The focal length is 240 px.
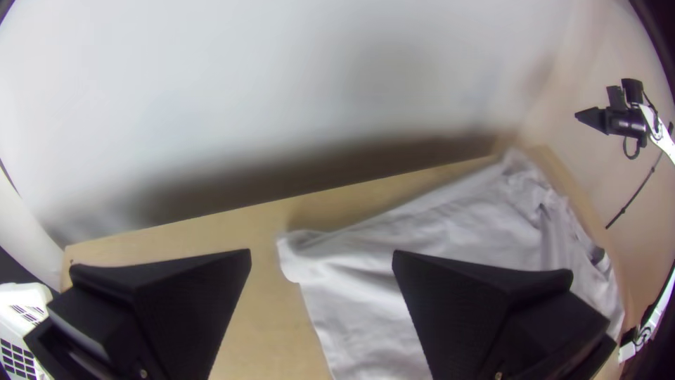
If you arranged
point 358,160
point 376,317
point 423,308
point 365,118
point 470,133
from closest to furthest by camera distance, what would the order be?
1. point 423,308
2. point 376,317
3. point 365,118
4. point 358,160
5. point 470,133

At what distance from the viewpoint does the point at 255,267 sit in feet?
0.754

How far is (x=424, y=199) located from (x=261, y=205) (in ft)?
0.697

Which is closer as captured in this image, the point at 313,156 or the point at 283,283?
the point at 283,283

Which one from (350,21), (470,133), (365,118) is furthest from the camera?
(470,133)

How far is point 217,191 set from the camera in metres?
0.512

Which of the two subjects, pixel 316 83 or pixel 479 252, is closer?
pixel 479 252

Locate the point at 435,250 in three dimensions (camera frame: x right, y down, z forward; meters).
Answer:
(0.137, 0.067, 0.260)

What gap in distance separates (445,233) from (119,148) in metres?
0.559

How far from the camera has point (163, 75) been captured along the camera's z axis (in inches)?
11.28

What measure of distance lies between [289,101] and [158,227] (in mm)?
302

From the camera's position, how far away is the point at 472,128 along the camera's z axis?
669 millimetres

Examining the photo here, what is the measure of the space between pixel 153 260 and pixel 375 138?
51.6 centimetres

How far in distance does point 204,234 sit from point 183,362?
0.214 meters

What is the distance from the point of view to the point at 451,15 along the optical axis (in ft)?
1.112

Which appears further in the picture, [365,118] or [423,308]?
[365,118]

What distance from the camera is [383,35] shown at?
358 mm

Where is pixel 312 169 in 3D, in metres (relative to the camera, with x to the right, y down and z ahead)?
(-0.019, -0.059, 0.570)

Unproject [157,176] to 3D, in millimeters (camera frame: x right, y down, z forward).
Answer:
(-337, -37, 422)

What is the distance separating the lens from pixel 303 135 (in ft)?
1.593

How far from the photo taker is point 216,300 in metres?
0.075

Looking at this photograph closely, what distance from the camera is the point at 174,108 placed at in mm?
336

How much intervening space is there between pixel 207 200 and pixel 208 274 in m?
0.503
